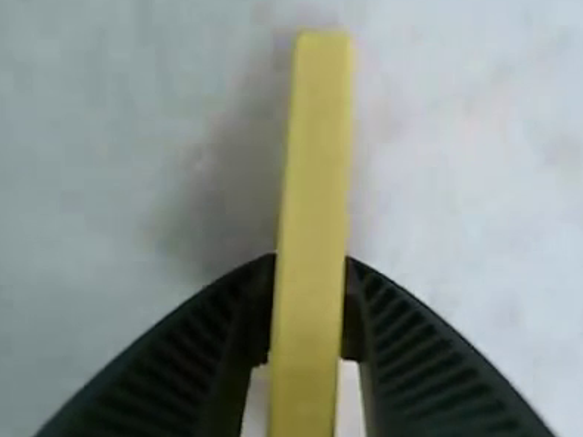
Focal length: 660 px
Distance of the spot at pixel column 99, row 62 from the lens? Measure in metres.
0.106 metres.
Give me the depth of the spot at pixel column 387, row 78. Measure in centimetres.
10.5 centimetres.
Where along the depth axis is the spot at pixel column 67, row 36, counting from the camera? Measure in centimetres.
10.4 centimetres.
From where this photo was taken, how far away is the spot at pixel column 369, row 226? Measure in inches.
4.7 inches.
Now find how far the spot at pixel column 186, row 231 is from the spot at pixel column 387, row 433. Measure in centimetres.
5.4 centimetres.
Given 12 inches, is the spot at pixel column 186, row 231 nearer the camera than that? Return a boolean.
True
